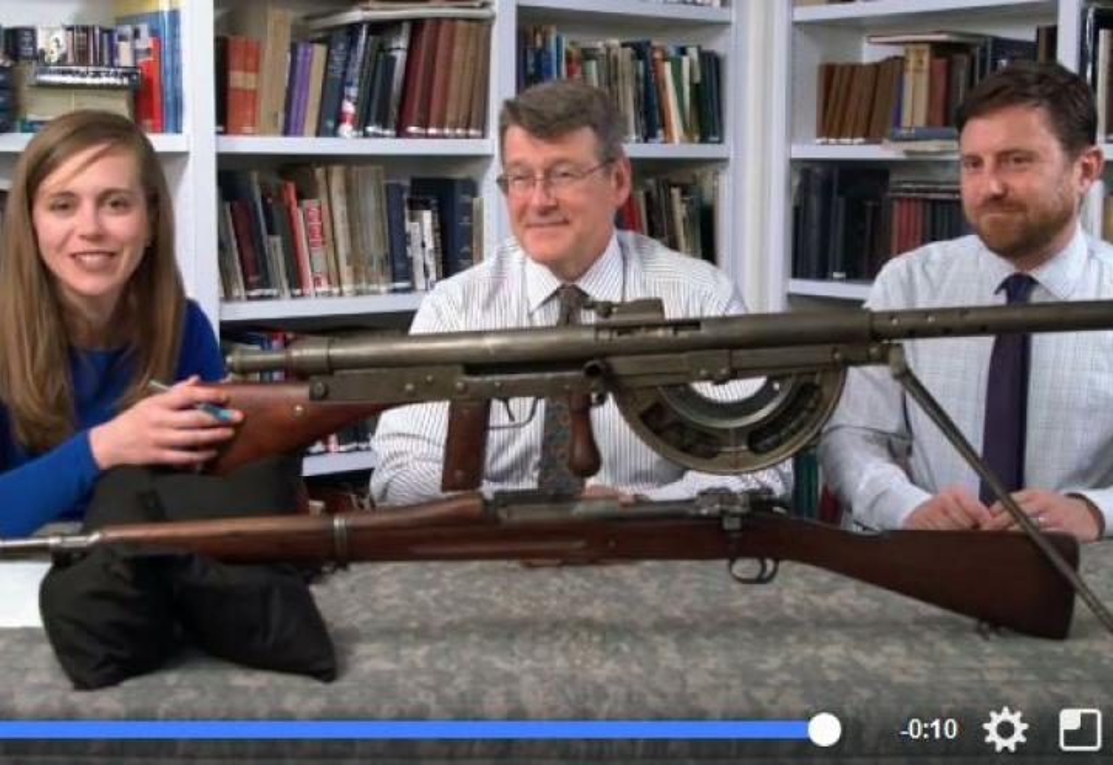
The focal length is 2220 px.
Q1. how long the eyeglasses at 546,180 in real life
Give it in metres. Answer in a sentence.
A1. Along its longest axis, the eyeglasses at 546,180 measures 0.16m.

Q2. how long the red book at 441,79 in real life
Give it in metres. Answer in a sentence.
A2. Along its longest axis, the red book at 441,79 measures 0.23m.

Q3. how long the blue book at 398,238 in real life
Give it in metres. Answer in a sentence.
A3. Along its longest axis, the blue book at 398,238 measures 0.21m.

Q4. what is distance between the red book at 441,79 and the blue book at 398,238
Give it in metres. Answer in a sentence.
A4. The red book at 441,79 and the blue book at 398,238 are 0.32m apart.

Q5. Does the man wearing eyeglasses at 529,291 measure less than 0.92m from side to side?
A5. yes

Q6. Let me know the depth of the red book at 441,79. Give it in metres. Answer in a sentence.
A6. From where the picture was taken, the red book at 441,79 is about 4.24m away.

